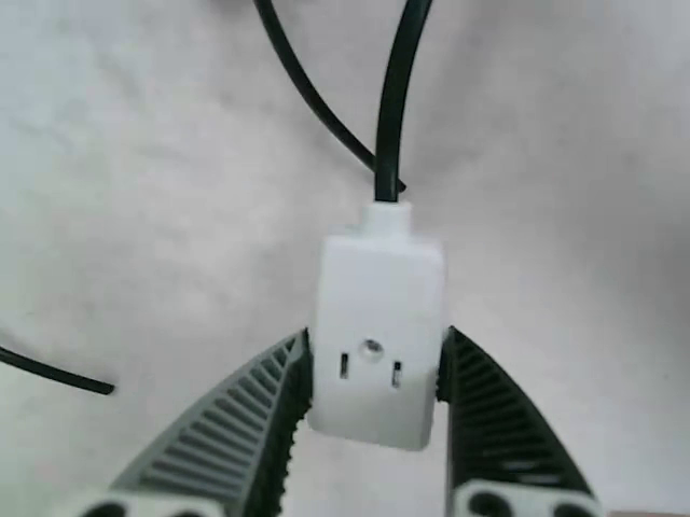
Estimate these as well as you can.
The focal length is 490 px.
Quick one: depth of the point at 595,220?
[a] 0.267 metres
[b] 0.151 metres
[b]

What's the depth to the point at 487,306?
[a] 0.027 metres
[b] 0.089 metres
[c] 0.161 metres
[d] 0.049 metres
[c]

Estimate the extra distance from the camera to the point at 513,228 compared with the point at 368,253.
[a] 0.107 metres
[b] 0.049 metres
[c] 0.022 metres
[b]

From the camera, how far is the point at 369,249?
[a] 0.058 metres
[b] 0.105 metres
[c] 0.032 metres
[b]

